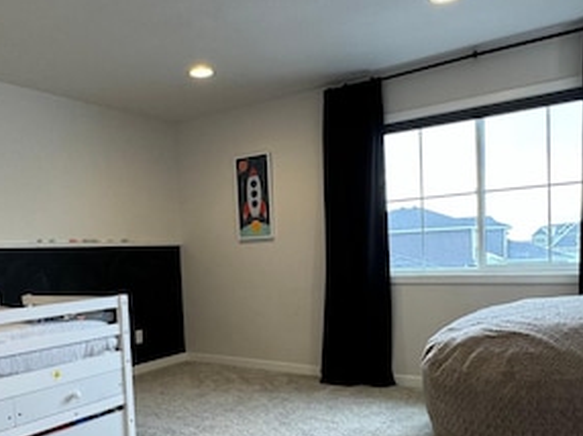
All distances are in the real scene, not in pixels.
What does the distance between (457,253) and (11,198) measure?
3054 millimetres

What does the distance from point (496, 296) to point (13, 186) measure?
10.7 feet

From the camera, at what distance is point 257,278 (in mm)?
4425

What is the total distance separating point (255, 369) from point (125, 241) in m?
1.53

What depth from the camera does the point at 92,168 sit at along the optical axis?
4109 mm

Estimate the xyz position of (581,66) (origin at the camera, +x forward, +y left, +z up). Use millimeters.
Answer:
(3371, -1606, 821)

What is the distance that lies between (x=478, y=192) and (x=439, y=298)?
0.74 metres

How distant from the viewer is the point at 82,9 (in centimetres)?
262

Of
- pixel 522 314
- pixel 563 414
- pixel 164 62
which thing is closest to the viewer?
pixel 563 414

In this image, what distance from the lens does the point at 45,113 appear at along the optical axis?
3811 millimetres

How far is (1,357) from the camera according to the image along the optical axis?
6.59 ft

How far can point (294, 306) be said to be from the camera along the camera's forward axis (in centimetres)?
424

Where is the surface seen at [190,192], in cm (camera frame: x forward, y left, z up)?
(479, 93, 20)

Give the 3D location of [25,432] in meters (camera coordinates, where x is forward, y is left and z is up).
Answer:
(2.05, 1.13, -0.91)

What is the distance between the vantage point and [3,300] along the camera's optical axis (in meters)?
3.38

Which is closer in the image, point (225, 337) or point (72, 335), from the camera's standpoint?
point (72, 335)

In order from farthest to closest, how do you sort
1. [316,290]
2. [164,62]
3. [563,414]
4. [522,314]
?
[316,290], [164,62], [522,314], [563,414]

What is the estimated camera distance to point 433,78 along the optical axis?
3818 millimetres

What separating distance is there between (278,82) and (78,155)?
1.59 m

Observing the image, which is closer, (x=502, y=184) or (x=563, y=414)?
(x=563, y=414)

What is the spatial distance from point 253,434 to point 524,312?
4.80 ft

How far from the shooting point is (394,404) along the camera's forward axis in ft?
10.9

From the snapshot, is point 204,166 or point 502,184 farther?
point 204,166
